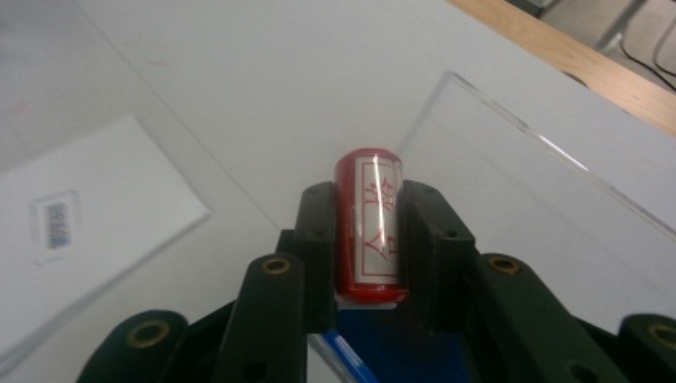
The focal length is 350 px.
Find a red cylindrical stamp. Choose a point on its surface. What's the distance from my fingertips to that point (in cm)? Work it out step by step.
Where the fingertips would meet: at (364, 211), depth ≈ 11.2 cm
Red cylindrical stamp: at (369, 179), depth ≈ 9.5 cm
Ahead = object depth − fingertip depth = 9.5 − 11.2 = -1.7 cm
Right of the fingertips ≈ 0.0 cm
Down from the fingertips ≈ -1.0 cm
Total distance = √(ahead² + right² + down²) = √((-1.7)² + 0.0² + (-1.0)²) = 2.0 cm
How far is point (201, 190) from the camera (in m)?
0.228
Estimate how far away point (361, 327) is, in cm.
17.8
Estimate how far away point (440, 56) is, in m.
0.320
